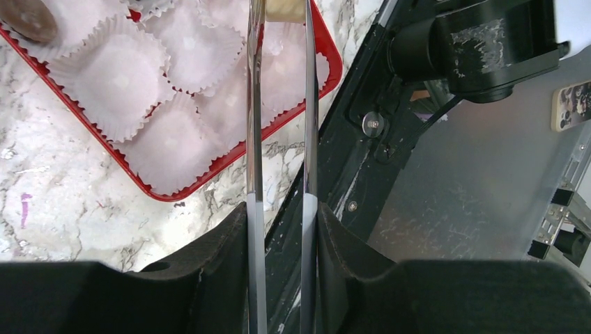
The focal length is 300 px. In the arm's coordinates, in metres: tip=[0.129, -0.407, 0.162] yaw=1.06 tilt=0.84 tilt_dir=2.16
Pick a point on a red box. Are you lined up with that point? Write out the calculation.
Red box: at (325, 44)
Where the gripper would land if lowered straight down: (217, 170)
Error right in the picture ≈ 0.084 m
Error up in the picture ≈ 0.109 m
Picture right, in the arm's axes = (cos(yaw), sin(yaw)) = (cos(1.06), sin(1.06)) = (0.489, 0.872)
Picture up, in the arm's axes = (-sin(yaw), cos(yaw)) = (-0.872, 0.489)
Move = error right × picture right + error up × picture up = 0.084 × (0.489, 0.872) + 0.109 × (-0.872, 0.489) = (-0.054, 0.127) m
Goal = tip + move = (0.129, -0.407) + (-0.054, 0.127) = (0.075, -0.280) m
Distance to move = √((-0.054)² + 0.127²) = 0.138 m
Lined up (within 0.02 m)? 0.138 ≥ 0.02, so no
